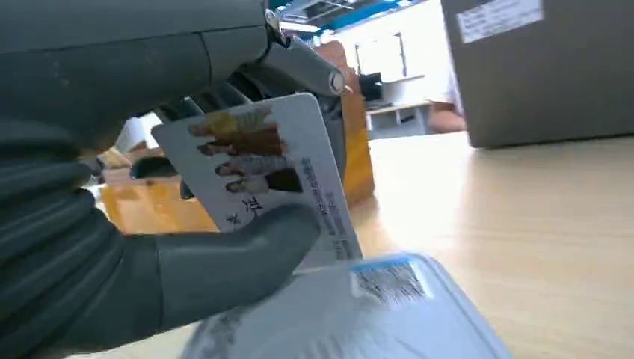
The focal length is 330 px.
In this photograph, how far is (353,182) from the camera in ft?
0.91

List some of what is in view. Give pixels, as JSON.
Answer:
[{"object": "white card", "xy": [262, 169]}]
